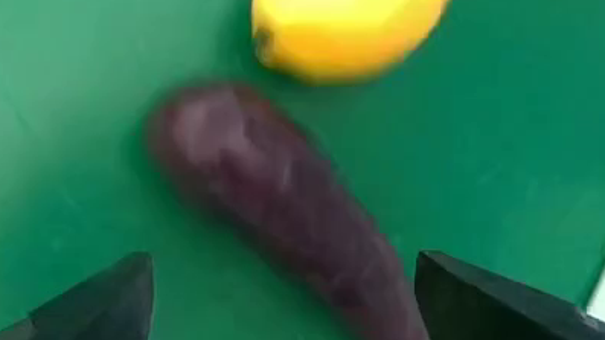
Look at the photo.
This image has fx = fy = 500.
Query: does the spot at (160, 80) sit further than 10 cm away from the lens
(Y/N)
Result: Y.
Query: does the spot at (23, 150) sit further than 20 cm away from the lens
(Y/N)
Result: N.
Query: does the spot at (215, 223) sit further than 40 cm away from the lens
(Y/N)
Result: N.
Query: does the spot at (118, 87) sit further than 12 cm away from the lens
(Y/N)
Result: Y.
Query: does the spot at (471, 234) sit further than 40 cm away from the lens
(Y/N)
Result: N.
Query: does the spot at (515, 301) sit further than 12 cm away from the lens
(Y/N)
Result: N.
